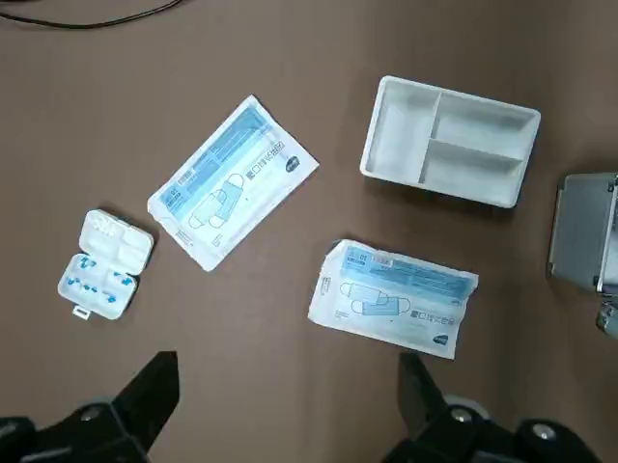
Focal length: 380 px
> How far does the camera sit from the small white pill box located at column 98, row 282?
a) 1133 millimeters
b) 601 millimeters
b
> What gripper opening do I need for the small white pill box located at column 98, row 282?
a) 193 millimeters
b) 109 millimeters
b
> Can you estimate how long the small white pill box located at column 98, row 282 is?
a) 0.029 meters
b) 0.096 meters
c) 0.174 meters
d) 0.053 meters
c
